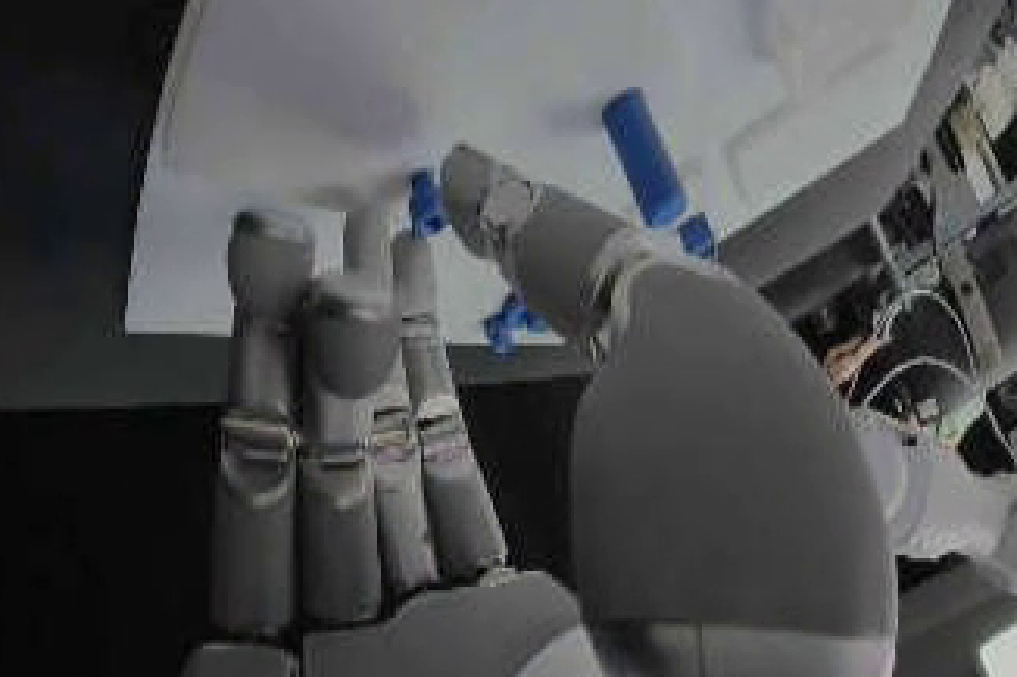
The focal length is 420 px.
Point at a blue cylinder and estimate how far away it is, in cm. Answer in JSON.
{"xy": [659, 194], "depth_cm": 12.5}
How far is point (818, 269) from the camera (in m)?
1.202
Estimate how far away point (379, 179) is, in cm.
13.5
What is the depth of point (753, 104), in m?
0.181
